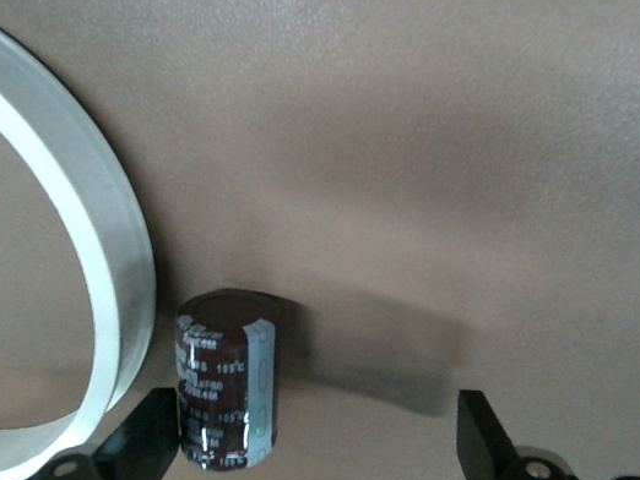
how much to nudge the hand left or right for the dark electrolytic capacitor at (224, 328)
Left 2.3 cm

